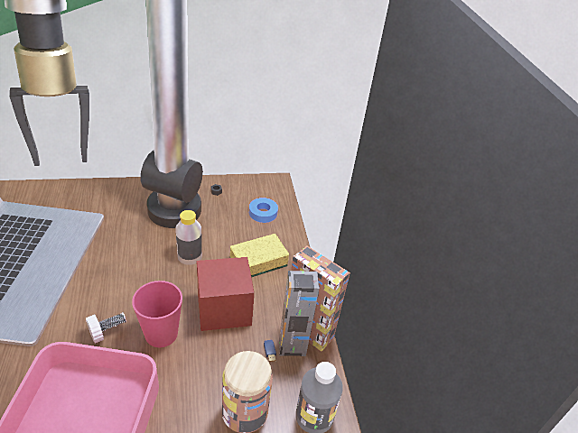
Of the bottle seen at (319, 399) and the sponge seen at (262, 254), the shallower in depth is the bottle.
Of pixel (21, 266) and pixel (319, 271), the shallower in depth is pixel (319, 271).
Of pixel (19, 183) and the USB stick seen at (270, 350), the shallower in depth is the USB stick seen at (270, 350).
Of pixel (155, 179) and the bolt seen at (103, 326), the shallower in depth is the bolt seen at (103, 326).
